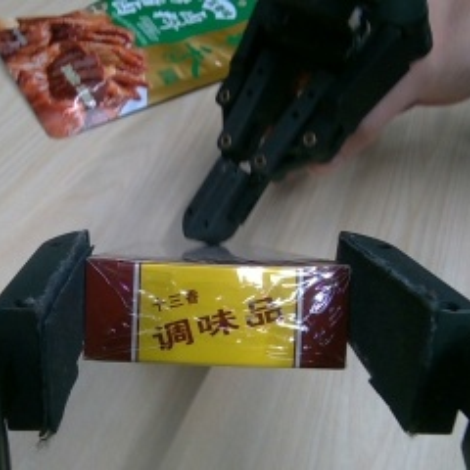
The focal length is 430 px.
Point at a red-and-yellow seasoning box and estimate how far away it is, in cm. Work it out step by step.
Position in the image: (181, 312)
Edges: (87, 308), (348, 315)
Size in pixels = sqrt((348 - 87)**2 + (315 - 308)**2) = 261 px
True size ~ 5.3 cm
Distance = focal length * true size / size in pixels = 430 * 5.3 / 261 = 8.7 cm
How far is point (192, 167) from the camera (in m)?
0.265
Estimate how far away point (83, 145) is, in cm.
27.7
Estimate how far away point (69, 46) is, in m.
0.329
